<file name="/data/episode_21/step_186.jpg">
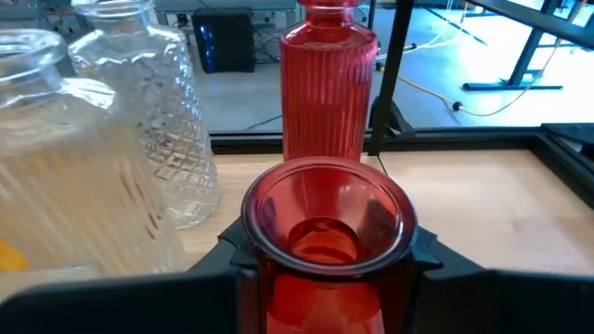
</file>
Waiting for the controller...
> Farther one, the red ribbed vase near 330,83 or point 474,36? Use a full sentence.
In this photo, of the red ribbed vase near 330,83 and point 474,36, the more distant one is point 474,36.
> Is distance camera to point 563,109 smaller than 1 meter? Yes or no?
no
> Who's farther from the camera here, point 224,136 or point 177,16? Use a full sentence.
Of point 224,136 and point 177,16, the camera is farther from point 177,16.
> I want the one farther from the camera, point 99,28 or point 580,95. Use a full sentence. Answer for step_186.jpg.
As for point 99,28 and point 580,95, the farther away is point 580,95.
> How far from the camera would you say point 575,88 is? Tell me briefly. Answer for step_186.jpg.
The range from the camera to point 575,88 is 2.45 meters.
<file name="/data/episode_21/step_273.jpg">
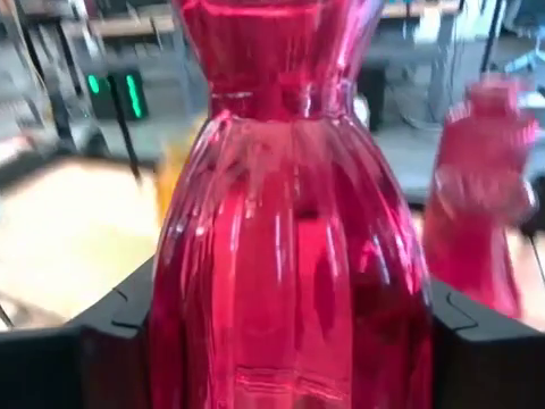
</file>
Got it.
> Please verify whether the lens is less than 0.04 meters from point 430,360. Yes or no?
no
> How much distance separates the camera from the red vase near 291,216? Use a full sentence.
From where the picture was taken, the red vase near 291,216 is about 0.07 meters away.
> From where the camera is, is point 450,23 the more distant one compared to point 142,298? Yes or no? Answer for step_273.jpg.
yes
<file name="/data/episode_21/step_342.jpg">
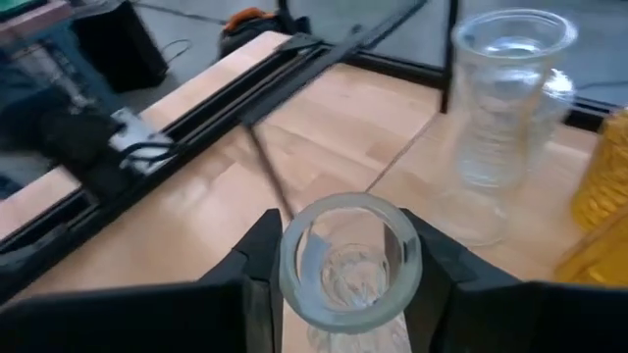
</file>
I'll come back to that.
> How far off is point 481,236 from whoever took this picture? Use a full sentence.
From the look of it, point 481,236 is 0.23 meters from the camera.
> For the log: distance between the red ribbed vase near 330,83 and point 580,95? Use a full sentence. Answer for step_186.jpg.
distance from the red ribbed vase near 330,83 to point 580,95 is roughly 3.20 meters
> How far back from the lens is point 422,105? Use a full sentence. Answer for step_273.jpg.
From the look of it, point 422,105 is 3.02 meters from the camera.
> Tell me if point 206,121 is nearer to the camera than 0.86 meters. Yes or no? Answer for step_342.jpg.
yes
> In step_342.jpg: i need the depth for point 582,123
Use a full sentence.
Seen from the camera, point 582,123 lies at a depth of 0.32 meters.
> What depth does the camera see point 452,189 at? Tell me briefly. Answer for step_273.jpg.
Point 452,189 is at a depth of 0.26 meters.
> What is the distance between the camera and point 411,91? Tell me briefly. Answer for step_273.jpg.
Measured from the camera, point 411,91 is 3.09 meters away.
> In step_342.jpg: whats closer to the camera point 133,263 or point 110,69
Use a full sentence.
Looking at point 133,263 and point 110,69, the camera sits closer to point 133,263.
